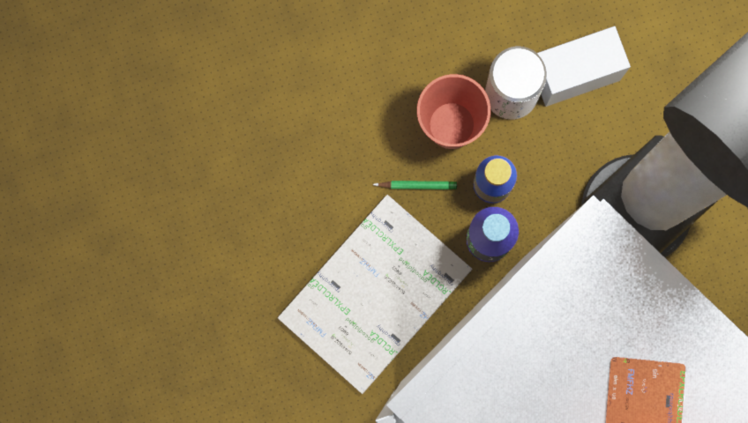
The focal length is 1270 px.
(1) dist the spot at (509,16) to the can @ (515,82)?
A) 0.5 feet
B) 1.0 feet
Solution: A)
(2) How far from the bottle @ (492,233) is the pen @ (419,185)?
A) 0.9 feet
B) 0.6 feet
C) 0.4 feet
Solution: B)
(3) Please tell me the depth of the bottle @ (492,233) as seen from the camera.
A) 4.6 feet
B) 2.9 feet
C) 1.8 feet
Solution: A)
(4) From where this photo was taken, how far away is the pen @ (419,185)?
A) 3.1 feet
B) 5.2 feet
C) 1.1 feet
D) 1.9 feet
Solution: B)
(5) How far off is the can @ (515,82) from whoever took this picture?
A) 7.4 feet
B) 3.2 feet
C) 4.8 feet
D) 2.1 feet
Solution: C)
(6) From the camera, how far is the spot at (509,16)?
A) 2.9 feet
B) 5.3 feet
C) 17.8 feet
D) 9.7 feet
Solution: B)
(7) Give me the depth of the spot at (153,248).
A) 3.6 feet
B) 7.6 feet
C) 5.2 feet
Solution: C)
(8) What's the range from the camera to the spot at (415,303)?
A) 5.1 feet
B) 2.7 feet
Solution: A)
